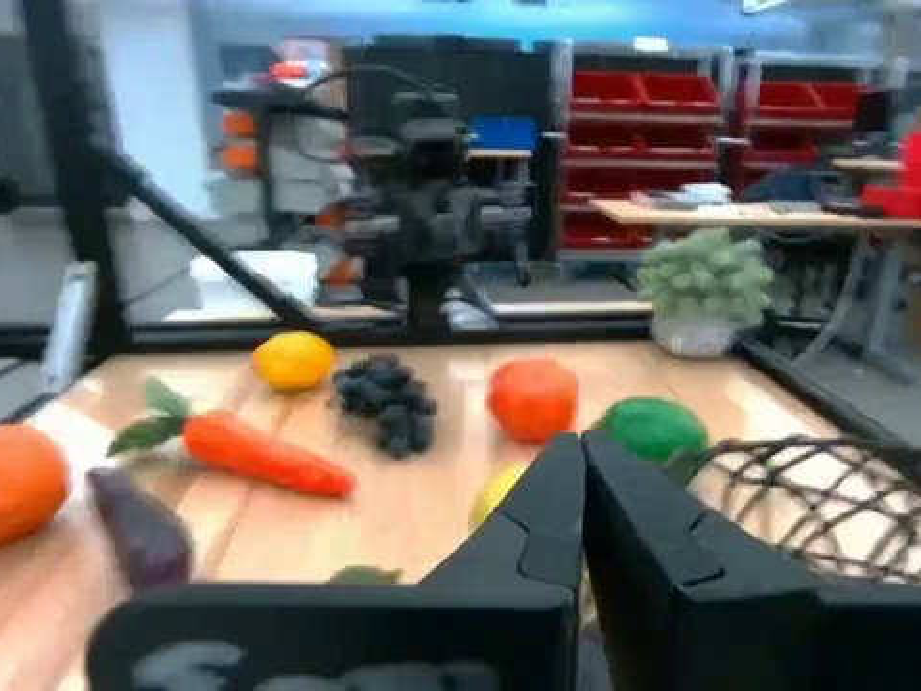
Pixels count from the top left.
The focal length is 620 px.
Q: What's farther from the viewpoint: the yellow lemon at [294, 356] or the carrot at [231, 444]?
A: yellow lemon
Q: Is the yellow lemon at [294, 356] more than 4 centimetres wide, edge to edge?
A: yes
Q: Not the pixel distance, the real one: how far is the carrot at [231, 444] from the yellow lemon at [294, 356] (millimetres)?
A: 156
